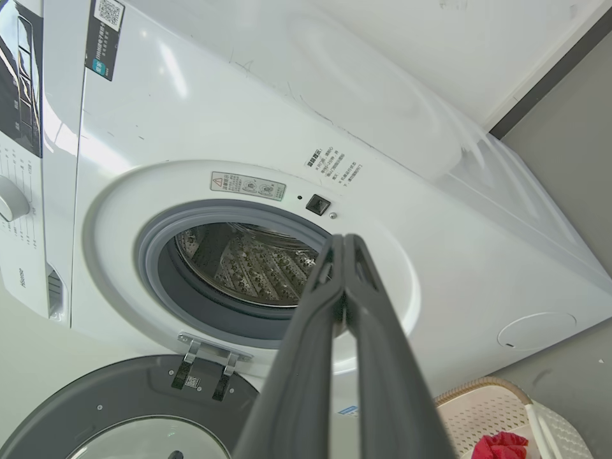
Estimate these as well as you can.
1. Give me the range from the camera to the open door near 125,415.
52.6 centimetres.
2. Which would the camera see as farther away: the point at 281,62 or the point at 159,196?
The point at 159,196.
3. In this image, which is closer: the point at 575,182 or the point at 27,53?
The point at 27,53.
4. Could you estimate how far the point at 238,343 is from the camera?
60.2 centimetres.
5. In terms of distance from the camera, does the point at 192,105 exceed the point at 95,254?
No.
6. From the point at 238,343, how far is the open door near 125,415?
20.2 centimetres.
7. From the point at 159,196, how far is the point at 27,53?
16.8 centimetres.
